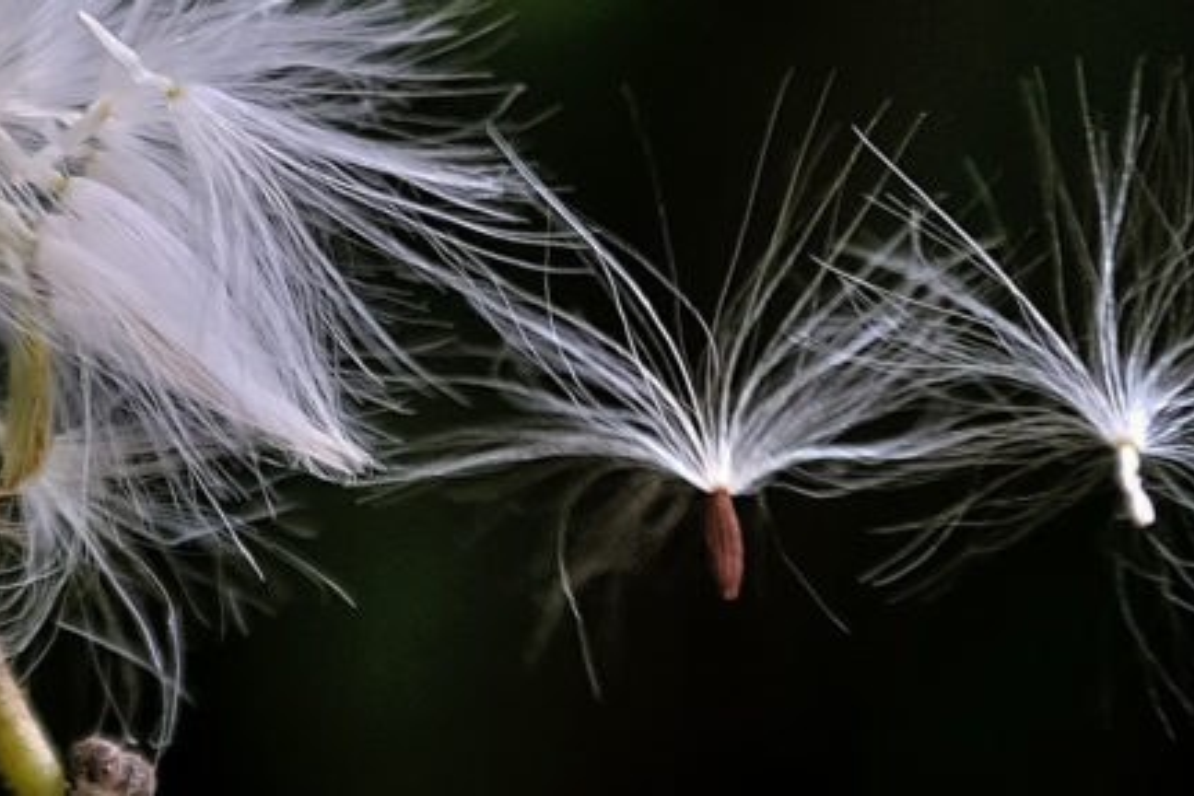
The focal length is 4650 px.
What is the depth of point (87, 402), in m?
0.111
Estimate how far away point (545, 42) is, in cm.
13.8
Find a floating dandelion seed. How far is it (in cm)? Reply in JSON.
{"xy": [1148, 368], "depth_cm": 11.4}
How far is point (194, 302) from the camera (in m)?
0.110
